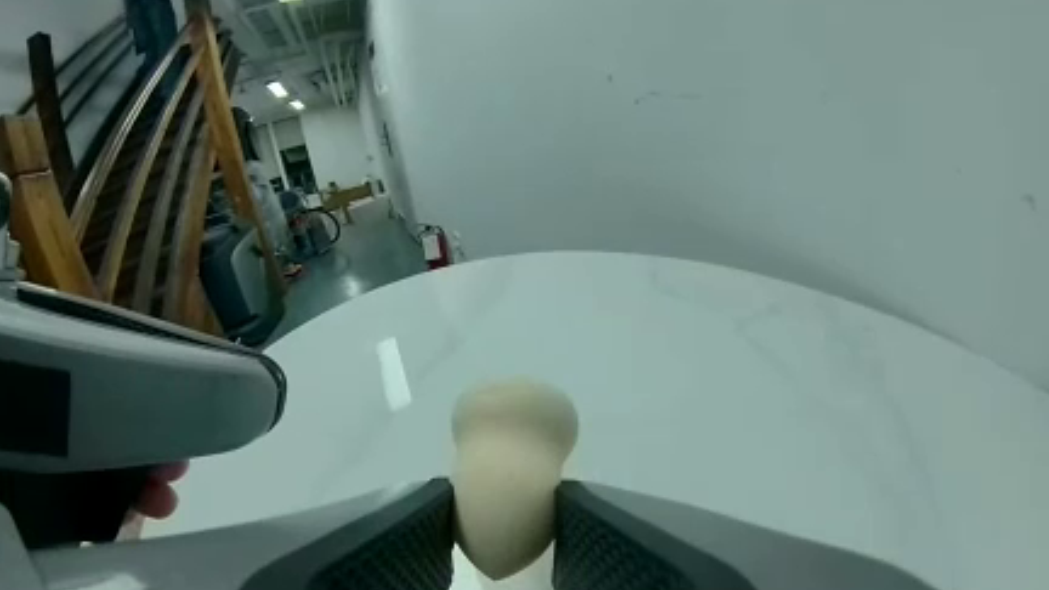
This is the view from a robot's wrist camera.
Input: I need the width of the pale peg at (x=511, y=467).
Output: 3.1 cm.
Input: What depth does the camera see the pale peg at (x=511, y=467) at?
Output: 9.9 cm.
